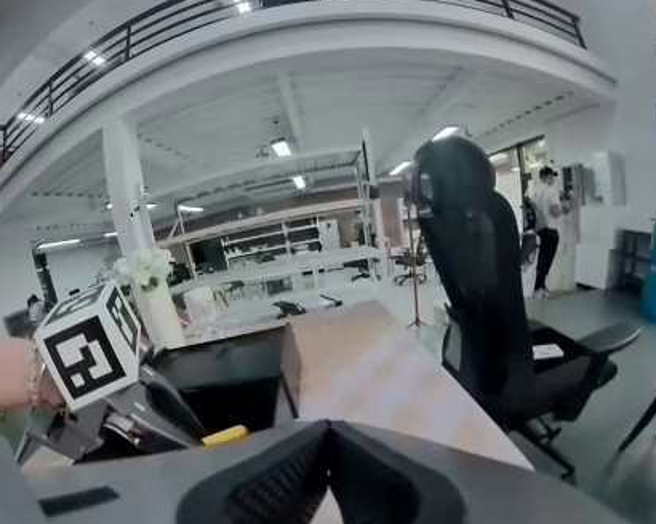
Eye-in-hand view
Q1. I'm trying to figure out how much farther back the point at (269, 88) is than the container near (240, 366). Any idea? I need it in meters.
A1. Compared with the container near (240, 366), the point at (269, 88) is farther from the lens by 2.18 meters.

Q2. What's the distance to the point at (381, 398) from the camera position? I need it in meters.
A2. The distance between the camera and the point at (381, 398) comes out to 0.28 meters.

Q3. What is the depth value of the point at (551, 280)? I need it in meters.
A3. The point at (551, 280) has a depth from the camera of 2.70 meters.

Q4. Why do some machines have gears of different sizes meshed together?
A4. Gears of different sizes let a machine trade speed for turning force, or the other way round.

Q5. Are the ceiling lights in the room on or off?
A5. On

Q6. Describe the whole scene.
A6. A wooden-topped table in a large white workspace holds a black open box, with white flowers beside it and a black office chair to the right. On the left, a person's wrist is next to a device carrying a white cube with black square markers. Behind are shelves, more chairs and a person standing near a doorway, with a railed upper level above.

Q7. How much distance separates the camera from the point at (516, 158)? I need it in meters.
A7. The z-distance from the camera to the point at (516, 158) is 4.17 meters.

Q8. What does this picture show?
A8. It shows a wide-angle view from a gripper over a table in a bright, open workspace, with a marker cube on the left and a black office chair on the right.

